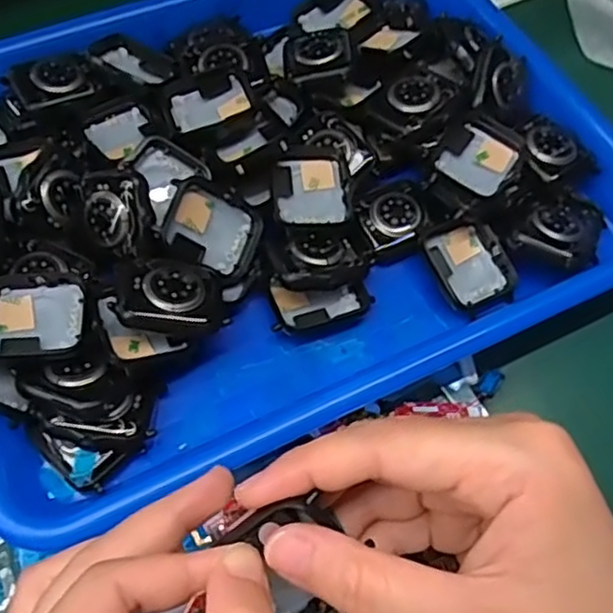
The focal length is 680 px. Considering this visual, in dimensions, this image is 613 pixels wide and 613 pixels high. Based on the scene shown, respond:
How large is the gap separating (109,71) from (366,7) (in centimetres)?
15.3

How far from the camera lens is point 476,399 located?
0.980 ft

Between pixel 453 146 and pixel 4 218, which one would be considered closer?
pixel 4 218

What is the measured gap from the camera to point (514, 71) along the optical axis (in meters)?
0.36

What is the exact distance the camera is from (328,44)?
346 millimetres

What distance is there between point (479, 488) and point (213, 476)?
0.08 meters

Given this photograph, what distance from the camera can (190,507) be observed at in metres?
0.20

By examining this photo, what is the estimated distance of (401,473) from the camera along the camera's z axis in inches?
6.96

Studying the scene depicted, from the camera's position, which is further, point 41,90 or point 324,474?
point 41,90

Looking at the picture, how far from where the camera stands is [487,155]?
333 mm

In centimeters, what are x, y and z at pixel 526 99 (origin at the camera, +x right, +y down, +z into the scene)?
(11.2, -10.6, 36.1)

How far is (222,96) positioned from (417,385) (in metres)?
0.16

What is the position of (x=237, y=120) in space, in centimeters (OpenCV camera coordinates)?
(-3.3, -8.7, 32.0)

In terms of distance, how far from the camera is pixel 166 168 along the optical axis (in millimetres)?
311

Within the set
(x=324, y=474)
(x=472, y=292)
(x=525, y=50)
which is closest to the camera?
(x=324, y=474)

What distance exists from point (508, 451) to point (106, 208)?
0.645 feet

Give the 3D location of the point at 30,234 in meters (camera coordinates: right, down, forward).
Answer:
(-0.122, -0.032, 0.295)

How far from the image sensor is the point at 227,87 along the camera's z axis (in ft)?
1.08

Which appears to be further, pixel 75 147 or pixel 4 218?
pixel 75 147

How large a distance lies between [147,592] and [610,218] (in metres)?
0.28

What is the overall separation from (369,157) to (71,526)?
0.685 ft

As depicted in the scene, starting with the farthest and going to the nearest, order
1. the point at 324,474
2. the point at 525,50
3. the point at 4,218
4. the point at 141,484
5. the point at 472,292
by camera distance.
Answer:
the point at 525,50
the point at 472,292
the point at 4,218
the point at 141,484
the point at 324,474

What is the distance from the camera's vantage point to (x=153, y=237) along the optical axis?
0.945 ft
